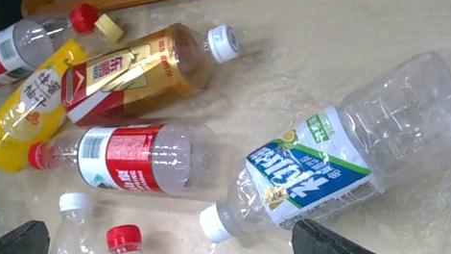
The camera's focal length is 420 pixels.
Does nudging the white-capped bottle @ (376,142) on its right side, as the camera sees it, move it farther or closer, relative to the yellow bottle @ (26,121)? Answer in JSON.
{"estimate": "closer"}
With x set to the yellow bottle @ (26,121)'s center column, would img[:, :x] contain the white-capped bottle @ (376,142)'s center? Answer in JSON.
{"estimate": "no"}
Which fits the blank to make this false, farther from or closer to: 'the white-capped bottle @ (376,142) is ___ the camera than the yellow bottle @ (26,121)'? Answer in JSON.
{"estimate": "farther from"}
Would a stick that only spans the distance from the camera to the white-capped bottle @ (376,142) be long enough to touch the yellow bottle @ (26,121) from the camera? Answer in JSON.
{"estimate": "no"}
